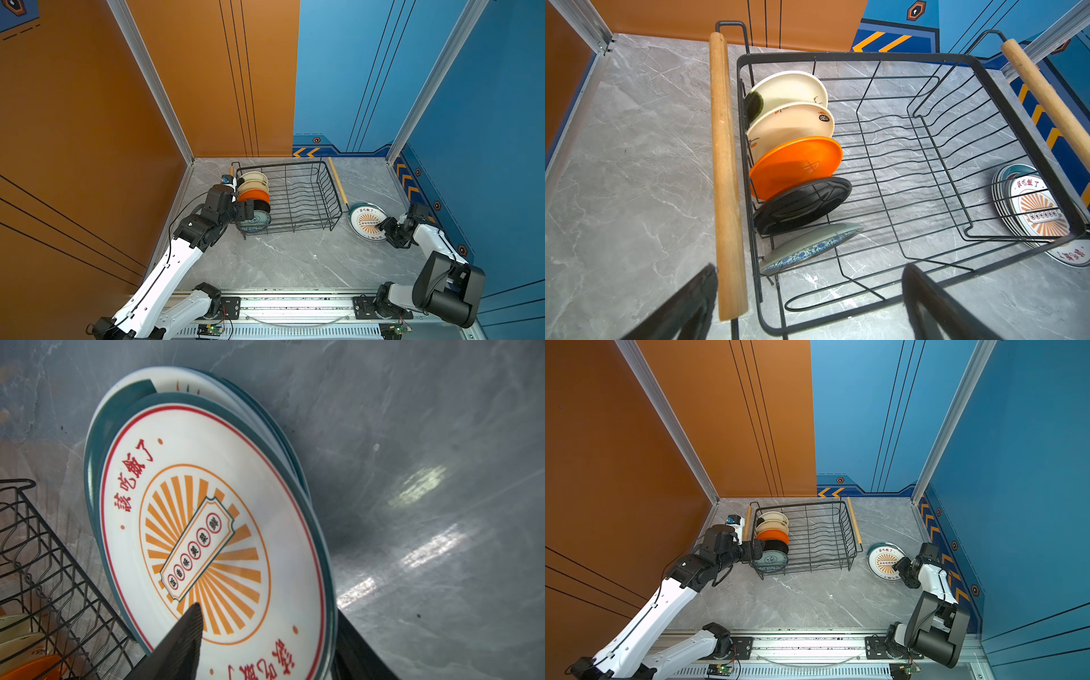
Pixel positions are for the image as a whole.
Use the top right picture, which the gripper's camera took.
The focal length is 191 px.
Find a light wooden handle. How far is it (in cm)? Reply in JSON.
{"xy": [724, 176], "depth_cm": 15.2}
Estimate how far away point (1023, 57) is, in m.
0.296
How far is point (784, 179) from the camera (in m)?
0.310
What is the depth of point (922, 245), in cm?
36.6
